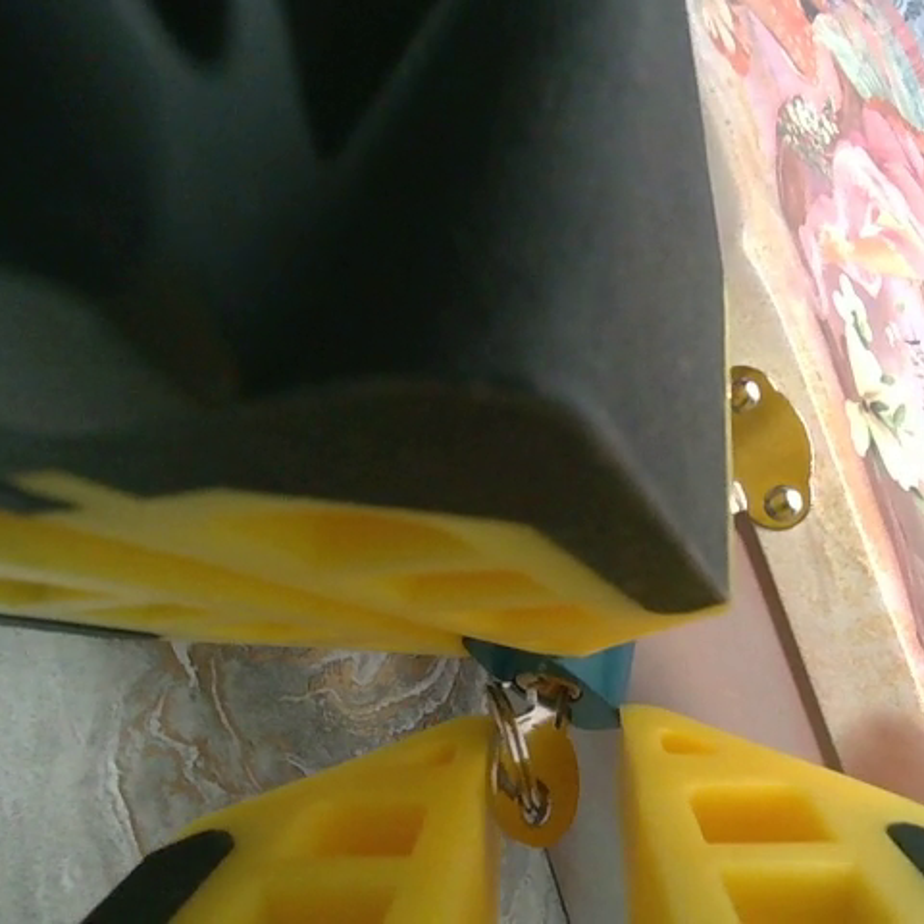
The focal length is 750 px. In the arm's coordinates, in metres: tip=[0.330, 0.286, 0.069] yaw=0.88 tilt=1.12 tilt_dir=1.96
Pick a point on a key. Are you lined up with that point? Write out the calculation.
Key: pixel (532, 786)
Going straight down, the gripper lands at: (557, 747)
Error right in the image ≈ -0.009 m
Error up in the image ≈ -0.005 m
Image right, in the arm's axes = (cos(yaw), sin(yaw)) = (cos(0.88), sin(0.88)) = (0.637, 0.771)
Image up, in the arm's axes = (-sin(yaw), cos(yaw)) = (-0.771, 0.637)
Move = error right × image right + error up × image up = -0.009 × (0.637, 0.771) + (-0.005) × (-0.771, 0.637) = (-0.002, -0.010) m
New position = tip + move = (0.330, 0.286) + (-0.002, -0.010) = (0.328, 0.276) m
Length of the move = √((-0.002)² + (-0.010)²) = 0.010 m
Lined up (within 0.02 m)? 0.010 < 0.02, so yes
